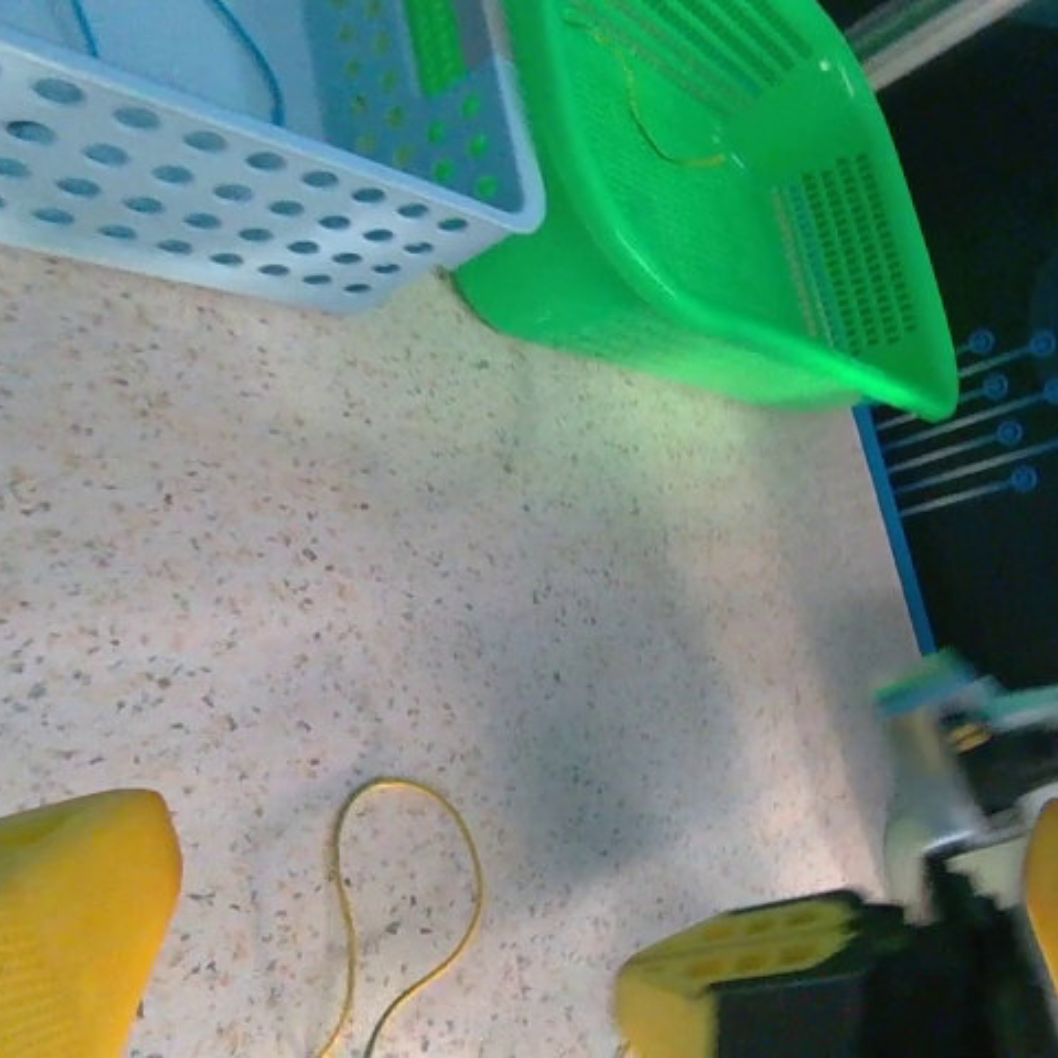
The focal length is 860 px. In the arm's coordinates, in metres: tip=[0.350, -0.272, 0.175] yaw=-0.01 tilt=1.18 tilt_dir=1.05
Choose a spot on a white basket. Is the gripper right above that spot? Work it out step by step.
White basket: at (153, 166)
Where the gripper would land: (40, 892)
Error right in the picture ≈ -0.039 m (measured in the arm's xy plane; from this camera angle, the point appears right of the landing spot)
Error up in the picture ≈ 0.149 m
Picture right, in the arm's axes = (cos(yaw), sin(yaw)) = (cos(-0.01), sin(-0.01)) = (1.000, -0.010)
Picture up, in the arm's axes = (-sin(yaw), cos(yaw)) = (0.010, 1.000)
Move = error right * picture right + error up * picture up = -0.039 * (1.000, -0.010) + 0.149 * (0.010, 1.000) = (-0.038, 0.149) m
Target = tip + move = (0.350, -0.272) + (-0.038, 0.149) = (0.312, -0.123) m
Distance to move = sqrt((-0.038)^2 + 0.149^2) = 0.154 m
Lined up (within 0.02 m)? 0.154 >= 0.02, so no
